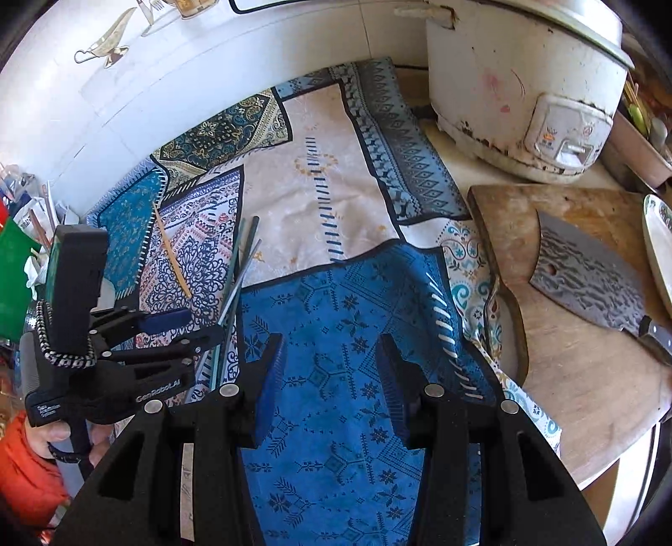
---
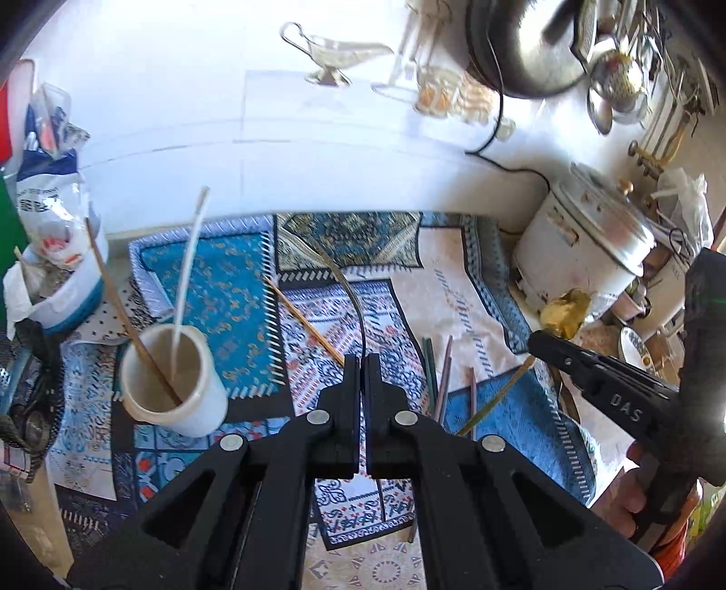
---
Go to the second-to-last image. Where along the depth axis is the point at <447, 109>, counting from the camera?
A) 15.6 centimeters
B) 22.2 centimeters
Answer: B) 22.2 centimeters
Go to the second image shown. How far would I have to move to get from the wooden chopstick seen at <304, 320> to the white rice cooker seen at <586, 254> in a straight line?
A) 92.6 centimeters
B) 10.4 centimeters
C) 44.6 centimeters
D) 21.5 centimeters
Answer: C) 44.6 centimeters
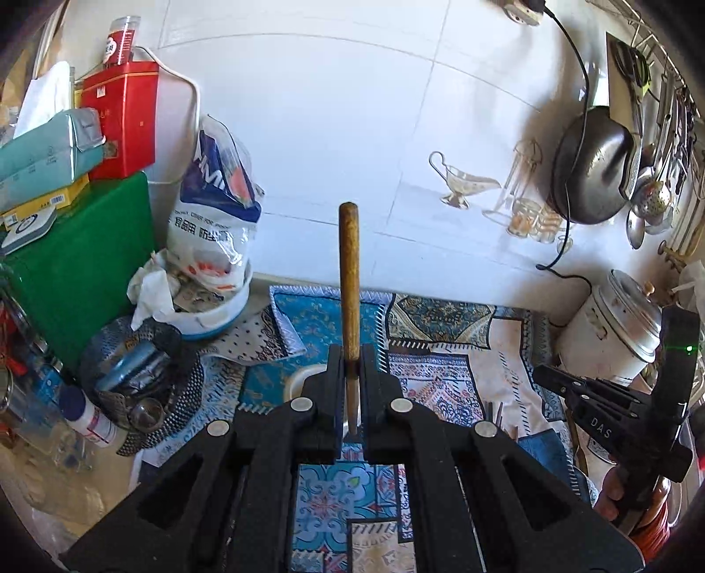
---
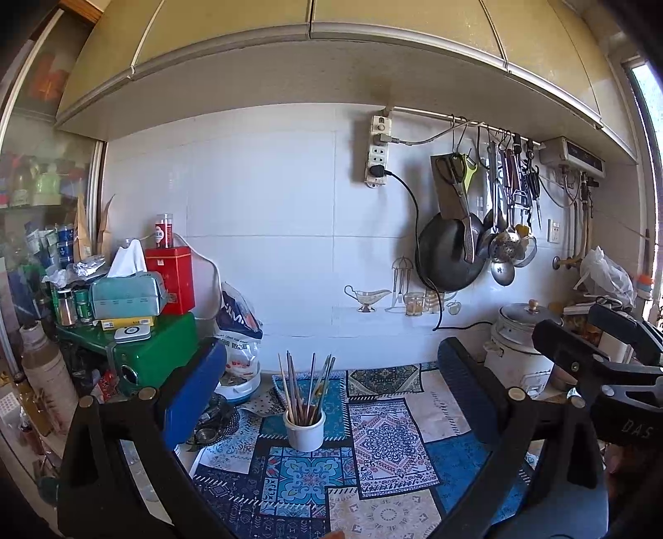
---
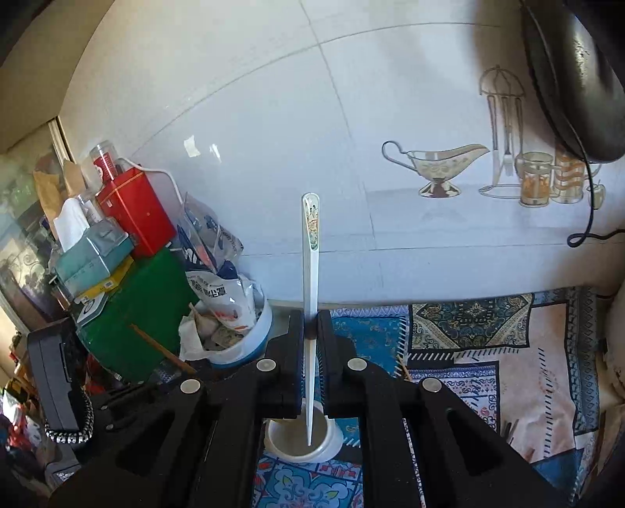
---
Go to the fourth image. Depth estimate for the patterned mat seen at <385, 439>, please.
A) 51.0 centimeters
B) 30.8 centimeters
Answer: A) 51.0 centimeters
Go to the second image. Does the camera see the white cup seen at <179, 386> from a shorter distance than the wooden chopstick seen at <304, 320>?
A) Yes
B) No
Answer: A) Yes
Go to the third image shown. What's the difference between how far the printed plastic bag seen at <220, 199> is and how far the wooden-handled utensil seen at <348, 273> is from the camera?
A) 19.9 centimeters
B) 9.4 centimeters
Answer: A) 19.9 centimeters
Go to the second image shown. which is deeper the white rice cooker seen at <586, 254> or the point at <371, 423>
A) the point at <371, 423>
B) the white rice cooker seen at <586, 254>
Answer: B) the white rice cooker seen at <586, 254>
